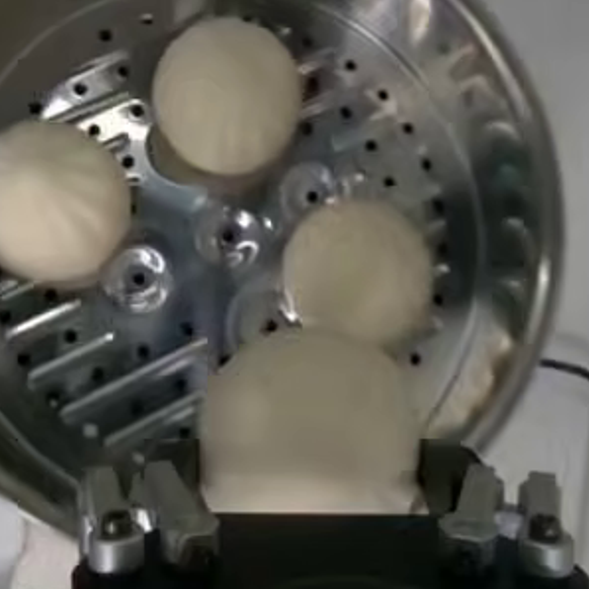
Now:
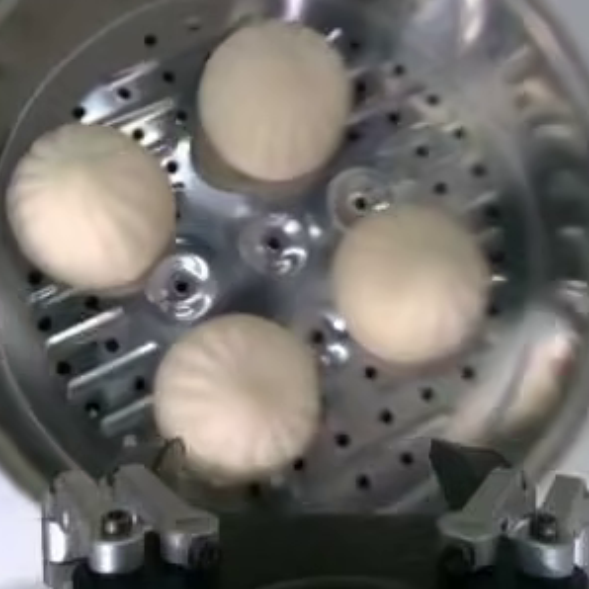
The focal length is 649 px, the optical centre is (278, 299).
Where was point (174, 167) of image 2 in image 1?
[130, 161]
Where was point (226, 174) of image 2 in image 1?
[180, 169]
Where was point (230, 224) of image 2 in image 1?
[185, 217]
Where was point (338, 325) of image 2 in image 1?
[291, 315]
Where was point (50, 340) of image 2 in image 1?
[10, 333]
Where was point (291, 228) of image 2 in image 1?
[245, 221]
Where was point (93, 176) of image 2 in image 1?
[48, 173]
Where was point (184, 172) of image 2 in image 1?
[140, 167]
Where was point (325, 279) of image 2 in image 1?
[277, 271]
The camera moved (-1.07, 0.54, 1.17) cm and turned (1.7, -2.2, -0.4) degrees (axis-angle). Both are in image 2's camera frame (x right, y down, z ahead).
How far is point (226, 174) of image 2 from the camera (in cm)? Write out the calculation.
In image 1: (180, 169)
Lens distortion: small
With the camera's turn undone = (180, 169) rotated by (-1.7, 2.2, 0.4) degrees = (207, 189)
Shift in x = 207 − 226 = -19 px
Pixels from centre = 207 − 278 = -71 px
Depth = (focal length × move right − pixels from centre × move ahead) ÷ shift = (649 × (-1.07) − (-71) × 1.17) ÷ (-19) = (-694.43 − (-83.07)) ÷ (-19) = -611.36 ÷ (-19) = 32.2 cm
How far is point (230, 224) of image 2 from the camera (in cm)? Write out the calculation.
In image 1: (185, 217)
Lens distortion: small
With the camera's turn undone = (185, 217) rotated by (-1.7, 2.2, 0.4) degrees = (211, 236)
Shift in x = 211 − 230 = -19 px
Pixels from centre = 211 − 278 = -67 px
Depth = (focal length × move right − pixels from centre × move ahead) ÷ shift = (649 × (-1.07) − (-67) × 1.17) ÷ (-19) = (-694.43 − (-78.39)) ÷ (-19) = -616.04 ÷ (-19) = 32.4 cm
